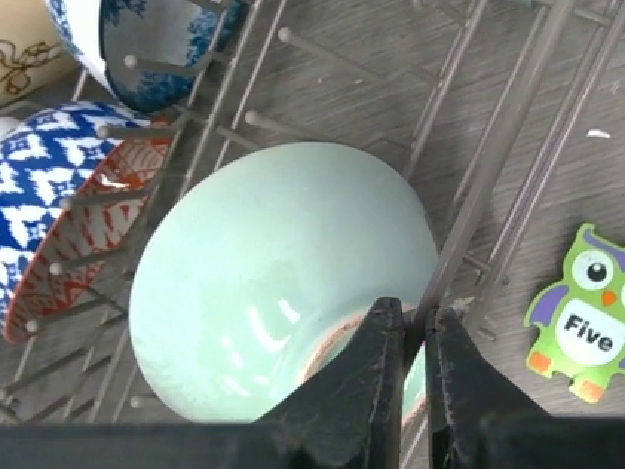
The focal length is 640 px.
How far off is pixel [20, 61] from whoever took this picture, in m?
roughly 0.300 m
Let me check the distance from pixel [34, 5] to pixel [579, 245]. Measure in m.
roughly 0.251 m
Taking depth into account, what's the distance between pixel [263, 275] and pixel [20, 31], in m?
roughly 0.174 m
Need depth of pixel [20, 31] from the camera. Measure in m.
roughly 0.292 m
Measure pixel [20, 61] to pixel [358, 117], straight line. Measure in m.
roughly 0.150 m
